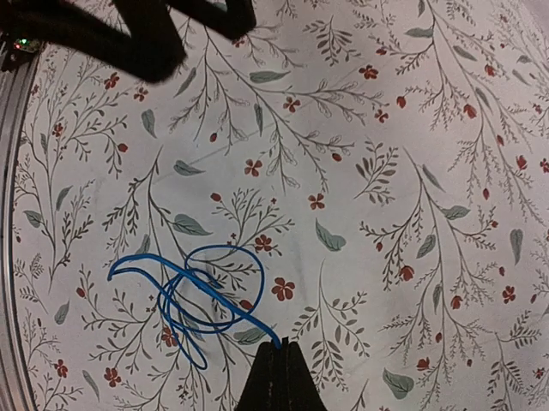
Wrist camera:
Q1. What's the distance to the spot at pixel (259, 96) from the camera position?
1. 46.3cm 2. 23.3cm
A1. 2

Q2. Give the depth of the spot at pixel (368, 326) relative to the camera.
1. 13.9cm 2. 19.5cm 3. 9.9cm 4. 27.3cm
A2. 2

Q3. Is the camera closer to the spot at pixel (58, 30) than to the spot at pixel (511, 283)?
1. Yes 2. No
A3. 1

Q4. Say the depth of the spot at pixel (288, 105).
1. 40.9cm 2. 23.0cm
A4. 2

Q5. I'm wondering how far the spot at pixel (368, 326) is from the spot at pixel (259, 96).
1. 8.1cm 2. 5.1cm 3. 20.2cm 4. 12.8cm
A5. 3

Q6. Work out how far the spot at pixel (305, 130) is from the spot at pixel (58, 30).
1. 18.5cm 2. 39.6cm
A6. 1

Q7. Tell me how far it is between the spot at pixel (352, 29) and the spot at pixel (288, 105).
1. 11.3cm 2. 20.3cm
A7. 1

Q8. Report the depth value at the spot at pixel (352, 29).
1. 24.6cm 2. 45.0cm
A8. 1

